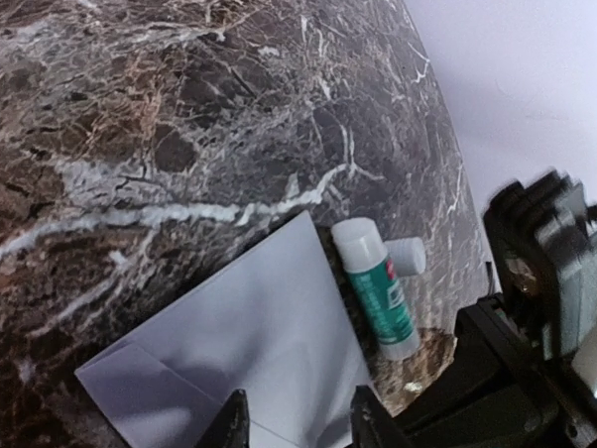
At what distance from the camera does the white-capped glue stick seen at (380, 297) appear (centimetres)?
Answer:
The white-capped glue stick seen at (380, 297) sits 16.0 centimetres from the camera.
Of point (560, 98) and point (132, 76), which sits deeper in the scene?
Answer:
From the camera's viewpoint, the farther of point (560, 98) and point (132, 76) is point (560, 98).
Which has more distance from the camera: point (492, 225) or point (363, 169)?
Answer:
Between point (363, 169) and point (492, 225), the object deeper in the scene is point (363, 169).
How far off is point (571, 185) from whoever took this picture (centimetres)?
Answer:
The distance between the lens and point (571, 185) is 6.8 centimetres.
I'm trying to figure out if point (170, 68) or point (508, 135) is closer to the camera. Which?
Answer:
Between point (170, 68) and point (508, 135), the one more in the foreground is point (170, 68).
Distance of the white-capped glue stick seen at (380, 297) relative to point (508, 135) (centimetres)?
Answer:
A string stretched from point (508, 135) to the white-capped glue stick seen at (380, 297) would measure 51.4 centimetres.
